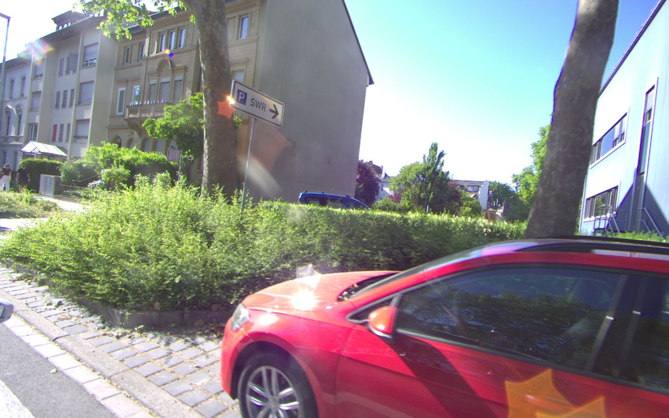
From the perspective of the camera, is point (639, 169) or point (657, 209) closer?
point (657, 209)

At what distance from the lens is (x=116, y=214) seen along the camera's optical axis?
5772 mm

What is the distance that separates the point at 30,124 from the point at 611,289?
4293 cm

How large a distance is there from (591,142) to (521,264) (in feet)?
10.7

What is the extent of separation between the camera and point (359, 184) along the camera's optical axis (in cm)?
5235

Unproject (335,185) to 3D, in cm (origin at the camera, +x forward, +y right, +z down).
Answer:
(2591, -8, -242)

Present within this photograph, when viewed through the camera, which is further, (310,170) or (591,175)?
(310,170)

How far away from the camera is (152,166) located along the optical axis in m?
18.6

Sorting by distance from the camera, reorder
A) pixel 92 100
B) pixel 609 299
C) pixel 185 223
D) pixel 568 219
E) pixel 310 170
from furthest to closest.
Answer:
pixel 92 100
pixel 310 170
pixel 185 223
pixel 568 219
pixel 609 299

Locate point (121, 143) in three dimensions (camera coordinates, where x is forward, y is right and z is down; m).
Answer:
(24.91, -15.53, -5.23)

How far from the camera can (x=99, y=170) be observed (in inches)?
814

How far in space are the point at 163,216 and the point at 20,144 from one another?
137 feet

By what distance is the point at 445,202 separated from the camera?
39300mm

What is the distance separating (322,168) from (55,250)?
65.7 ft

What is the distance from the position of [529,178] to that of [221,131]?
46.4 metres

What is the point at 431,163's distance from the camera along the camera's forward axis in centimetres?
4042

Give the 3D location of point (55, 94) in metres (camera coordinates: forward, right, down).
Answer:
(30.76, -25.13, -10.64)

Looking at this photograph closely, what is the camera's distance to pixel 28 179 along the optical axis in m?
20.4

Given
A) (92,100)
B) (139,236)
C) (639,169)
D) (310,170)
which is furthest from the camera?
(92,100)

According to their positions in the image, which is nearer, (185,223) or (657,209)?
(185,223)

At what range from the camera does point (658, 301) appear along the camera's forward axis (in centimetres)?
135

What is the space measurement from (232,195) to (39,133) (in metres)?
34.1

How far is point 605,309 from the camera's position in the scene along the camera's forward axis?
7.07 feet
